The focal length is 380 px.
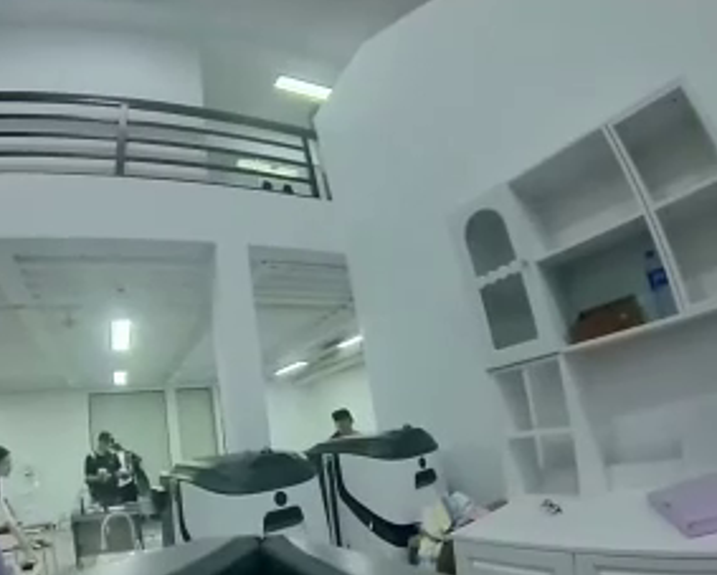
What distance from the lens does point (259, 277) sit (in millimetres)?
3571

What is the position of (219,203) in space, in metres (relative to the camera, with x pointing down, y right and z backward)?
(-0.591, -0.922, -2.492)

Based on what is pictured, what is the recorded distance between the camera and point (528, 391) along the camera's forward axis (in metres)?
1.609

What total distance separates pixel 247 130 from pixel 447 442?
3056 mm

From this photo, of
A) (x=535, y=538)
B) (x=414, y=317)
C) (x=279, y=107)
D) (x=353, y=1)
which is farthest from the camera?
(x=279, y=107)

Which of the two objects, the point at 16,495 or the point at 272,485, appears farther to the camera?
the point at 16,495

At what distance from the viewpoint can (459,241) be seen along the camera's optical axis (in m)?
1.655

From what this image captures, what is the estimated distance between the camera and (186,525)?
116.5 centimetres

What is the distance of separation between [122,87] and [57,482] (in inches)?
257.38

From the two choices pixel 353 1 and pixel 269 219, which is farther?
pixel 353 1

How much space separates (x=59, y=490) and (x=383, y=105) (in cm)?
757.1

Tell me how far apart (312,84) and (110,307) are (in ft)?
12.853

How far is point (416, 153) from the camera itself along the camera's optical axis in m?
2.380

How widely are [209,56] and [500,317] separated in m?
4.314

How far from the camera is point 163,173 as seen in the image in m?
2.691

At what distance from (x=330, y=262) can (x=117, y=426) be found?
5500 mm

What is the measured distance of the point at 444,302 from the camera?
216.8 centimetres

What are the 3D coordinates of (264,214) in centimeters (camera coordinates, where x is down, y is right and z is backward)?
(-53.5, -64.9, -268.0)

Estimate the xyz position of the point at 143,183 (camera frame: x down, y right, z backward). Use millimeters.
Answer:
(-719, -1351, -2219)

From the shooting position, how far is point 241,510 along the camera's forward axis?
1.127 metres

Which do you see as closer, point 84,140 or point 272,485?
point 272,485

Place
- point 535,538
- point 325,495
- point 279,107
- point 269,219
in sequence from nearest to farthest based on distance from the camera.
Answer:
point 535,538 → point 325,495 → point 269,219 → point 279,107

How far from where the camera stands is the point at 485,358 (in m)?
1.514
